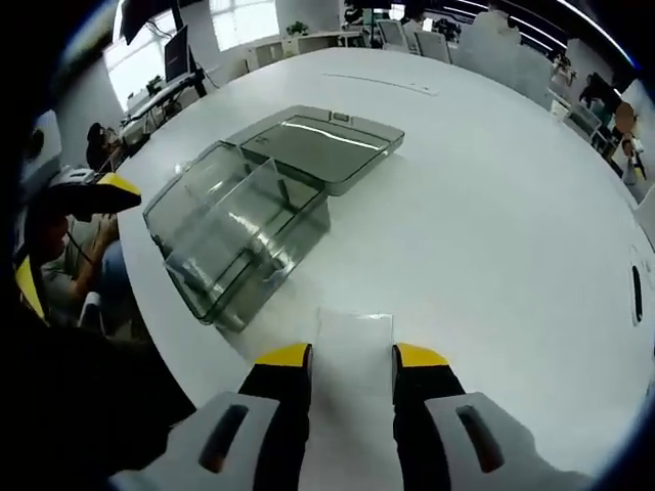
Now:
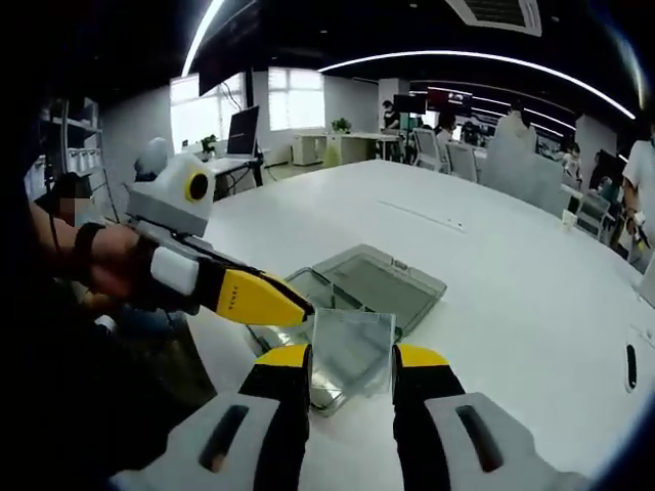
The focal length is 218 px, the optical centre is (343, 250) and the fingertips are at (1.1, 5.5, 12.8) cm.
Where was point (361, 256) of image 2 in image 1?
[295, 119]
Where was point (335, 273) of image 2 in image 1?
[256, 140]
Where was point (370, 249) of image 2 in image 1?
[305, 109]
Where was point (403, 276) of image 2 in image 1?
[345, 130]
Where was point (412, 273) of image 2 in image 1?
[357, 123]
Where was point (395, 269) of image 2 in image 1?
[334, 123]
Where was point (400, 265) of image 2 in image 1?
[340, 117]
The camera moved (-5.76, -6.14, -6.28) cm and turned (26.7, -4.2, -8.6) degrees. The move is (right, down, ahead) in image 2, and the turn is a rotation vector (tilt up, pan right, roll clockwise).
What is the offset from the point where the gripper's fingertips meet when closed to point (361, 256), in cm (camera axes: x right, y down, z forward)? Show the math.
Same point in image 1: (295, 119)
Lens distortion: too large to triangulate
Depth by eye ≈ 35.9 cm
Right of the camera = (x - centre x) · depth / focal length = (361 - 343) · 35.9 / 218 = 3.0 cm
Down from the camera = (y - centre y) · depth / focal length = (256 - 250) · 35.9 / 218 = 1.0 cm
Offset = (right, down, depth) - fingertips = (3.0, 1.0, 35.9) - (1.1, 5.5, 12.8) = (1.9, -4.5, 23.1) cm
Between the fingers? no
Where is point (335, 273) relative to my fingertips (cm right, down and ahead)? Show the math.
Same point in image 1: (256, 140)
Lens distortion: too large to triangulate
Depth by eye ≈ 31.5 cm
Right of the camera = (x - centre x) · depth / focal length = (335 - 343) · 31.5 / 218 = -1.2 cm
Down from the camera = (y - centre y) · depth / focal length = (273 - 250) · 31.5 / 218 = 3.3 cm
Offset = (right, down, depth) - fingertips = (-1.2, 3.3, 31.5) - (1.1, 5.5, 12.8) = (-2.3, -2.2, 18.7) cm
Between the fingers? no
